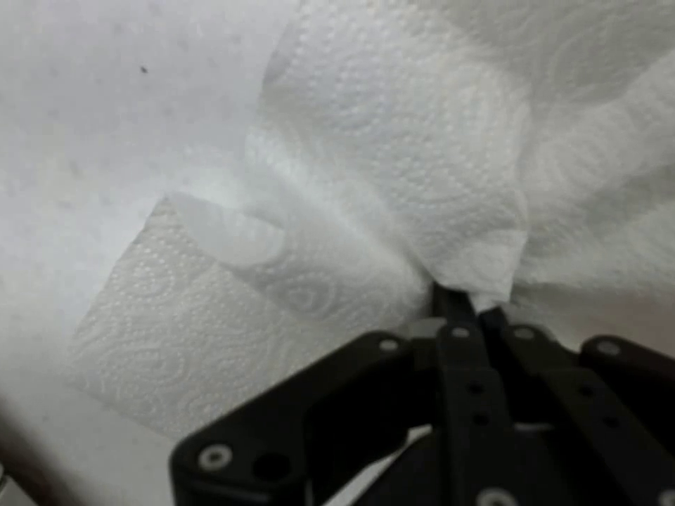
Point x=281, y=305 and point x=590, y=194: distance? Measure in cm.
9.4 centimeters
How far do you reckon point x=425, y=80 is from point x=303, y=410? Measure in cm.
8.5 centimeters
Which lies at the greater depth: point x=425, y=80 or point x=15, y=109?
Point x=15, y=109
